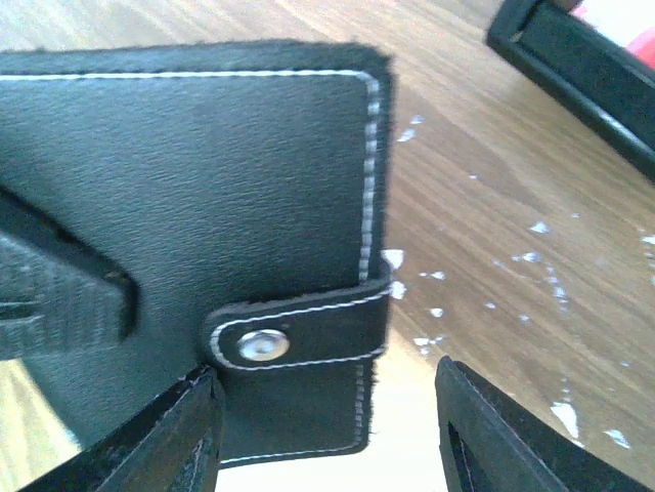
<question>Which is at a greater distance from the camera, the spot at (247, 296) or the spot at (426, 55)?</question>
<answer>the spot at (426, 55)</answer>
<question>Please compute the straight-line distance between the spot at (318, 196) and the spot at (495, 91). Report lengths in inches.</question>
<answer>Best guess: 7.5 inches.</answer>
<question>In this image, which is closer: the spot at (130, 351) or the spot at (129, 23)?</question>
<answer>the spot at (130, 351)</answer>
